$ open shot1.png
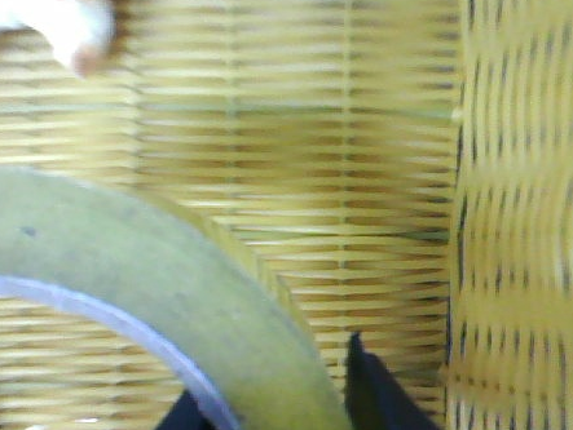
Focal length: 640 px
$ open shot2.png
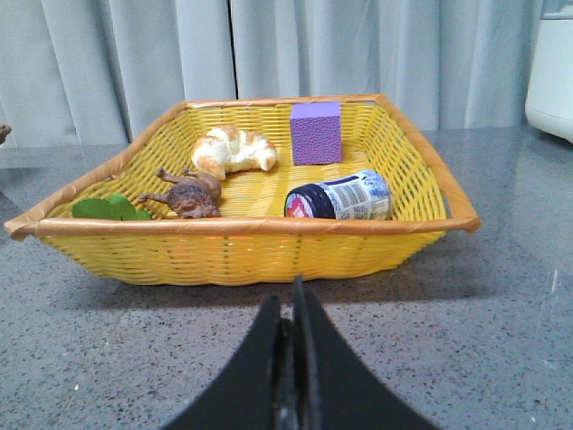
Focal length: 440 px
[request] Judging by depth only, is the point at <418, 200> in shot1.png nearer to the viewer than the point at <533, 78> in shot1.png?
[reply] no
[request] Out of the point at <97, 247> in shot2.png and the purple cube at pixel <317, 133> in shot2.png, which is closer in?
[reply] the point at <97, 247> in shot2.png
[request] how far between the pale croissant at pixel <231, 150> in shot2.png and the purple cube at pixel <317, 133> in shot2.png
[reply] 0.102 metres
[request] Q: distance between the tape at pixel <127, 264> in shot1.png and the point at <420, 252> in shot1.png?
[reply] 0.149 metres
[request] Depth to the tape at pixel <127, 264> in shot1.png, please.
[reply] 0.084 metres
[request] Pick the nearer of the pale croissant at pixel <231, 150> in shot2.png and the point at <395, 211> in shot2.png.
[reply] the point at <395, 211> in shot2.png
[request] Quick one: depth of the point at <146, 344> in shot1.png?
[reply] 0.085 metres
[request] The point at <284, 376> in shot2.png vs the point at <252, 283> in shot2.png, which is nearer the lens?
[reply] the point at <284, 376> in shot2.png
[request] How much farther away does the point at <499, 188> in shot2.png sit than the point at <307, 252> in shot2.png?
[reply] 0.192 metres
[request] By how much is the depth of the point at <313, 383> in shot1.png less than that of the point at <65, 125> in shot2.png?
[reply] 0.679 metres
